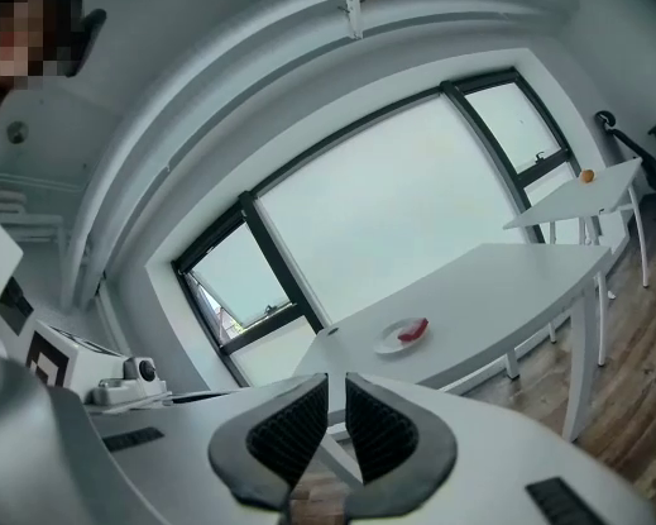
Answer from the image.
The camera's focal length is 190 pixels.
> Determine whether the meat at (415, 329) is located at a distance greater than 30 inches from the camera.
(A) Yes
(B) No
B
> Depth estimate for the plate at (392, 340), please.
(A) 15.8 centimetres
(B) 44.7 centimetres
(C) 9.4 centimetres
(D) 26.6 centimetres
B
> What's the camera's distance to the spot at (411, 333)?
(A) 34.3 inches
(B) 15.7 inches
B
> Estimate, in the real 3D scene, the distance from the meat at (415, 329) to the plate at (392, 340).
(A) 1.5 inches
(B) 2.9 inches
B
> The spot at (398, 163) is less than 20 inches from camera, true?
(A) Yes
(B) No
B
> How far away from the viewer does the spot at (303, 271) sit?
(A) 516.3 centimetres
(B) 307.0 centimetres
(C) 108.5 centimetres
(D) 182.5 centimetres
C
